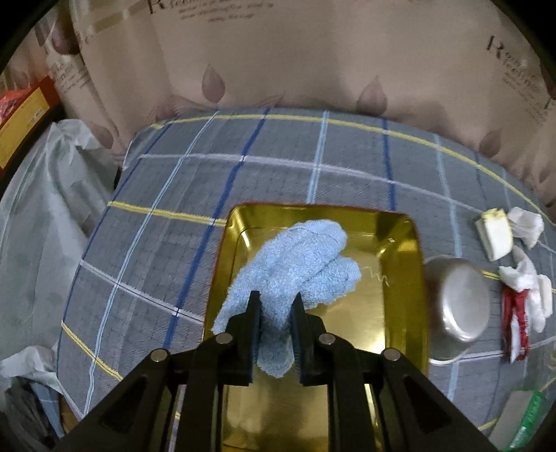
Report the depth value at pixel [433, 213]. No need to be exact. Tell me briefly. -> About 23 centimetres.
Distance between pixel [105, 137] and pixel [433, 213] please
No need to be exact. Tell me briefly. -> Roughly 64 centimetres in a straight line.
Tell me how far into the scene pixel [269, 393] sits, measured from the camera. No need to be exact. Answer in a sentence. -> The camera is 16 centimetres from pixel [269, 393].
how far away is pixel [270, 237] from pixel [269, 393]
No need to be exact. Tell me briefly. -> About 16 centimetres apart.
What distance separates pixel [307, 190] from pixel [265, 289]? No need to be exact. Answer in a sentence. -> It's about 17 centimetres.
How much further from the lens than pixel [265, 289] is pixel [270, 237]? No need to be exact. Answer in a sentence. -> It's 11 centimetres farther away.
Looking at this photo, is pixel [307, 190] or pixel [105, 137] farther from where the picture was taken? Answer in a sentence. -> It's pixel [105, 137].
